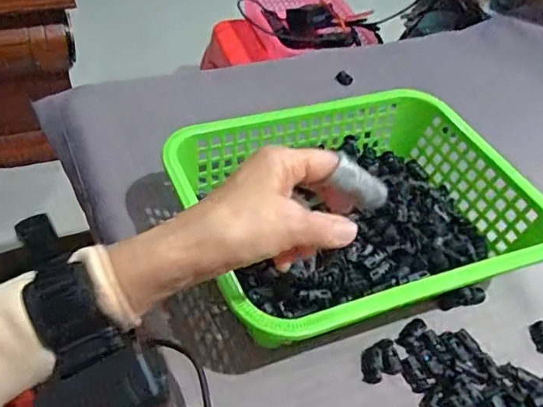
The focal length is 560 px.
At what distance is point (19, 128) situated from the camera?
113.3 centimetres

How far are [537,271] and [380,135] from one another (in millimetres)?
194

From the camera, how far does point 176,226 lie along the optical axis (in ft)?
0.97

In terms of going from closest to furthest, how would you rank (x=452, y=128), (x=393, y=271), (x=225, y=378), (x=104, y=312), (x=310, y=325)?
(x=104, y=312) → (x=310, y=325) → (x=225, y=378) → (x=393, y=271) → (x=452, y=128)

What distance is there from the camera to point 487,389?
45.1cm

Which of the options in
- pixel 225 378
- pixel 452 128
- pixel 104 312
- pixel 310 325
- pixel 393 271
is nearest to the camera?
pixel 104 312

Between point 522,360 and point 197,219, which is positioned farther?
point 522,360

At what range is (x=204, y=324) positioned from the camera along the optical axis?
45.5 centimetres

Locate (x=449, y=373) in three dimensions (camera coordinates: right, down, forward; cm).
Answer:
(13.7, 13.3, 46.0)

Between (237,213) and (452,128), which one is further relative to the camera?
(452,128)

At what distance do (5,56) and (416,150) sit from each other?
785 mm

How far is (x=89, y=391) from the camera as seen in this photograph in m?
0.40

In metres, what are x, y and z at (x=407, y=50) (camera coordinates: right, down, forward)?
(0.180, -0.207, 0.786)

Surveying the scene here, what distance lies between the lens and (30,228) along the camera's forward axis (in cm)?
33.0

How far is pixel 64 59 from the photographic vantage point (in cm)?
108.1

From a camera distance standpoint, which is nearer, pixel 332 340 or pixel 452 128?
pixel 332 340

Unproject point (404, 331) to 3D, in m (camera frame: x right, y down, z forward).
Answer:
(0.109, 0.107, 0.485)

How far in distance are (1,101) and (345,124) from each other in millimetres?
799

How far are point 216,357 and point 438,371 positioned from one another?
17.5 cm

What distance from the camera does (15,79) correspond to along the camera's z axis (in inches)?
41.32

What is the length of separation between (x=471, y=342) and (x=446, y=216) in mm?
116

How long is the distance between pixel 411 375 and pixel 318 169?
0.21 m

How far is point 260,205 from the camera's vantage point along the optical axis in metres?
0.31
